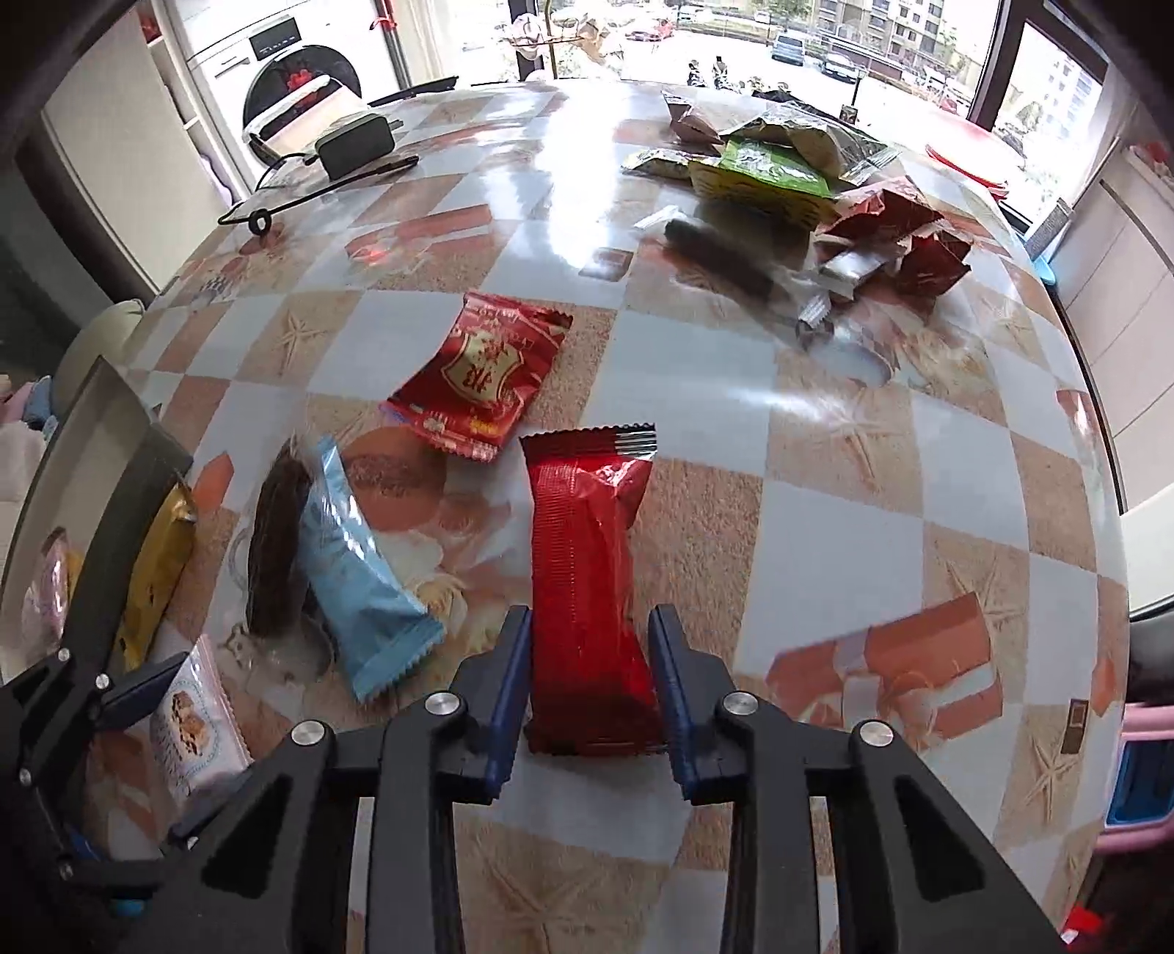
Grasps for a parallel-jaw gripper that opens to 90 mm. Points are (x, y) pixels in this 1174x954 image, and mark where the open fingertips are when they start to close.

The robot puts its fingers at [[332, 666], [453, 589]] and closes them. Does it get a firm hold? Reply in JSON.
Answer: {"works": true}

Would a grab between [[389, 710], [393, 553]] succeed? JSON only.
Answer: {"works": false, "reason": "slips"}

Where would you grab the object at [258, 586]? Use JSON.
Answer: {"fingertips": [[327, 671], [430, 565]]}

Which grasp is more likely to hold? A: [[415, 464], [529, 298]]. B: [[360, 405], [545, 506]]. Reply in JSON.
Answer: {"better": "A", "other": "blocked"}

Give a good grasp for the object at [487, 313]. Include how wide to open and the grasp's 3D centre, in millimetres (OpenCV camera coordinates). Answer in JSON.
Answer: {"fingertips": [[433, 473], [530, 299]], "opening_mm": 84, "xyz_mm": [-39, -47, 159]}

